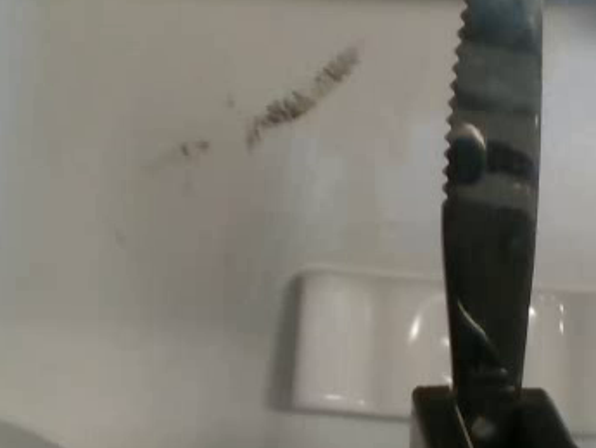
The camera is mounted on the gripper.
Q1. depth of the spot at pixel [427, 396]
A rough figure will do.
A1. approximately 18 centimeters

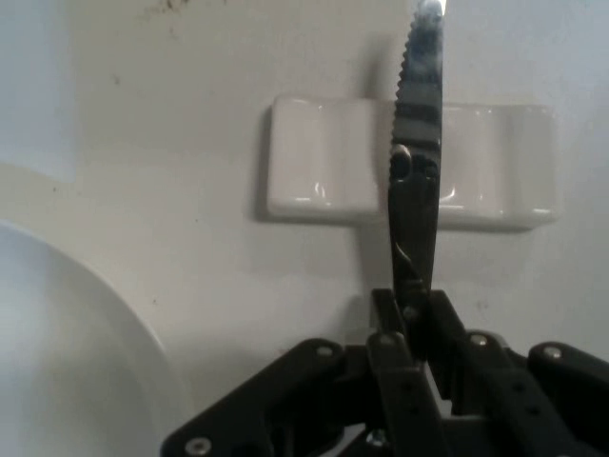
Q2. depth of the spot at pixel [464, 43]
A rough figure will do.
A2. approximately 21 centimeters

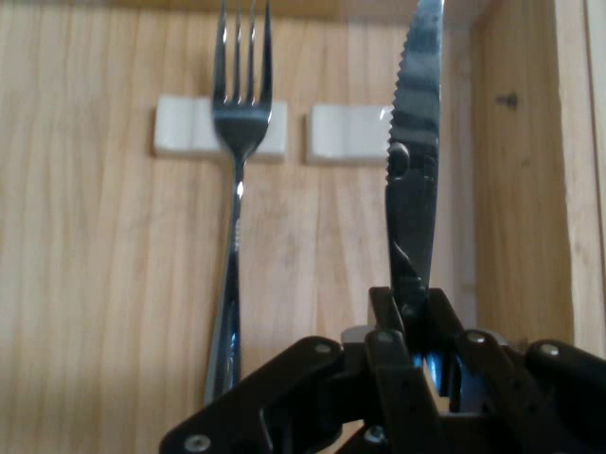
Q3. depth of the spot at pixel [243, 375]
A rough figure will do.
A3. approximately 32 centimeters

